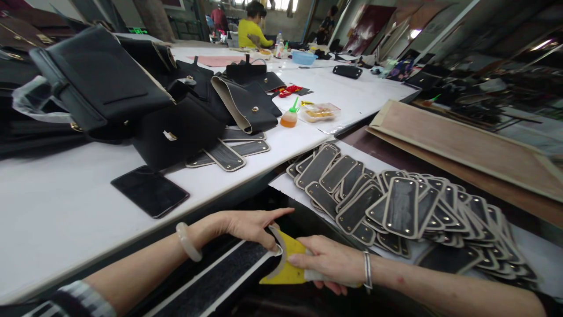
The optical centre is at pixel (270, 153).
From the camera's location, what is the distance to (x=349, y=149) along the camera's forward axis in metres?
0.614

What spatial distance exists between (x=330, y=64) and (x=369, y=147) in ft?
4.748

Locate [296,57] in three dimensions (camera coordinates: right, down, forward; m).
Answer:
(0.248, -1.209, 1.298)

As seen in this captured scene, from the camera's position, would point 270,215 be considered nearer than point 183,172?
Yes

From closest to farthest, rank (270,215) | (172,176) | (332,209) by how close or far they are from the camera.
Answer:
(270,215) < (172,176) < (332,209)

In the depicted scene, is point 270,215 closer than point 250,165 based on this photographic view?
Yes

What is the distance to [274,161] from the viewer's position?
0.414 metres

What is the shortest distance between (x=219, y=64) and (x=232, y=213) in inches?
47.88

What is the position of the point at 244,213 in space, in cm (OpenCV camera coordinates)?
(-4.6, 14.4, 24.5)

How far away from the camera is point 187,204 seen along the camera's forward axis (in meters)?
0.292

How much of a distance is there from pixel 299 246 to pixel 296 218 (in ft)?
2.087

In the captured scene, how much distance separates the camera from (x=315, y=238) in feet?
0.758

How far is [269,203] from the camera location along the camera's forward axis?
3.336 feet

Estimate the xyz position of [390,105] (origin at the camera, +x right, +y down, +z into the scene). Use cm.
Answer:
(74.8, -39.1, 84.6)

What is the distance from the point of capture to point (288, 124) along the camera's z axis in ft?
1.740

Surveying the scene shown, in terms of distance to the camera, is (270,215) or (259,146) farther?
(259,146)

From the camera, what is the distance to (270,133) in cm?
49.8

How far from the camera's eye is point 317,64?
1354 millimetres

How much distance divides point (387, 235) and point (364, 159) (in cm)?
34.7

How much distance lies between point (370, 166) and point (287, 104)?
521mm

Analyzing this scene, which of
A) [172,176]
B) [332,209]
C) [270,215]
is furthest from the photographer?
[332,209]

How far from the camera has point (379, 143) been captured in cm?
68.4

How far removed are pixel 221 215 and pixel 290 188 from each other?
0.256 m
